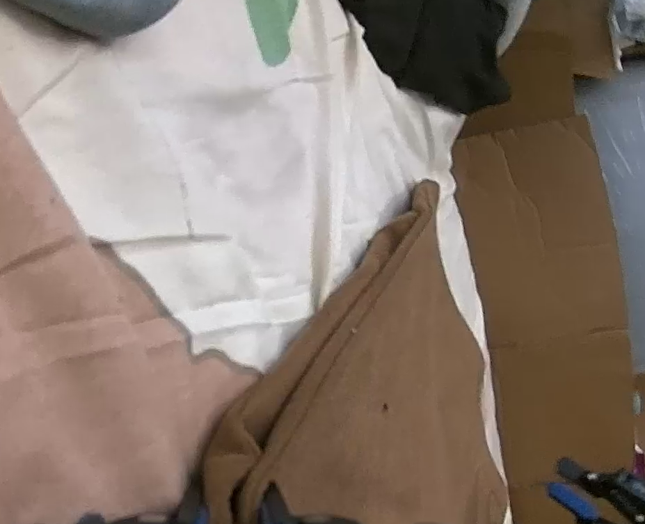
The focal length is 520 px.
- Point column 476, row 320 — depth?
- 21.5 inches
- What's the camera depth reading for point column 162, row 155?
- 5.8 inches
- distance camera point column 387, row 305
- 10.5 inches
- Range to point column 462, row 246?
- 21.2 inches
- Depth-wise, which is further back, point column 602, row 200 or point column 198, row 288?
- Point column 602, row 200
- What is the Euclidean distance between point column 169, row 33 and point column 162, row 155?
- 1.8 inches
